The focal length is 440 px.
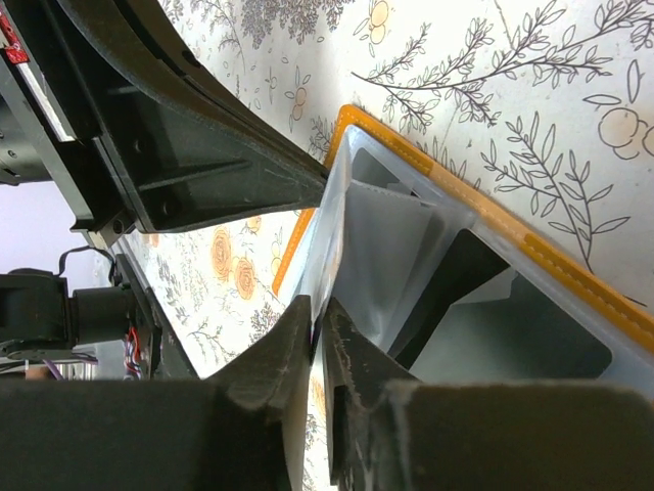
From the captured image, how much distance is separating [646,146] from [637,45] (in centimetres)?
2.4

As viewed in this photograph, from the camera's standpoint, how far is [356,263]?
0.142 metres

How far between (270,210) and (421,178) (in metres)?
0.068

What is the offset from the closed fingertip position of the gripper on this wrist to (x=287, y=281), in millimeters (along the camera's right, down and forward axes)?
(-18, -1, 87)

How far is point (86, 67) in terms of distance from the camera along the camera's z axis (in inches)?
6.20

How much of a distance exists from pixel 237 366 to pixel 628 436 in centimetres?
6.8

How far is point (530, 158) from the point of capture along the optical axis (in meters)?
0.127

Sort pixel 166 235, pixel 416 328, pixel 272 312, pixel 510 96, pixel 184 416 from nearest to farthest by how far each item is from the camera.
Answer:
pixel 184 416
pixel 510 96
pixel 416 328
pixel 272 312
pixel 166 235

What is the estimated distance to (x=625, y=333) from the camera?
0.354ft

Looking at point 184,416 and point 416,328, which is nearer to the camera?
point 184,416

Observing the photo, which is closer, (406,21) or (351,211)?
(351,211)

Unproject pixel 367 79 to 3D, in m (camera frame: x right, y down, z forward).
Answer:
(0.016, -0.068, 0.183)

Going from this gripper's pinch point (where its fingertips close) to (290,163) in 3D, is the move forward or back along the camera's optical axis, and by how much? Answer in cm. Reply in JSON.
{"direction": "forward", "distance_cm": 3.0}

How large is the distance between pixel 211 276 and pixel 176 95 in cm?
18.5

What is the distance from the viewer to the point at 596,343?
0.112 m

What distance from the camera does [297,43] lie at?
0.225 meters

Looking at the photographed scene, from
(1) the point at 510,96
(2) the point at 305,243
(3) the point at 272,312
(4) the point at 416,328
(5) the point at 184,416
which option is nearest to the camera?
(5) the point at 184,416

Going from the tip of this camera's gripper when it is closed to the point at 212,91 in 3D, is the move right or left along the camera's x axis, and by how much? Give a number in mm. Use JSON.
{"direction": "left", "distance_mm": 43}

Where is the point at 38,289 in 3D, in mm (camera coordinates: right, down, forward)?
(-292, 45, 437)

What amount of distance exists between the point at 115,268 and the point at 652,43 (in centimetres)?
59.0

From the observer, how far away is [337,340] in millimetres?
102

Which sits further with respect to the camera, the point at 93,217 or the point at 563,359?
the point at 93,217

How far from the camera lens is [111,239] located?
184 millimetres

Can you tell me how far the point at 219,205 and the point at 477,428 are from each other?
17.9cm

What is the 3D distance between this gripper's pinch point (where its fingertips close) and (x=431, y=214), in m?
0.049

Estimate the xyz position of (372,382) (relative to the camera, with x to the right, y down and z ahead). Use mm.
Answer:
(8, 24, 77)

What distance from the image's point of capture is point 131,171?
6.99 inches
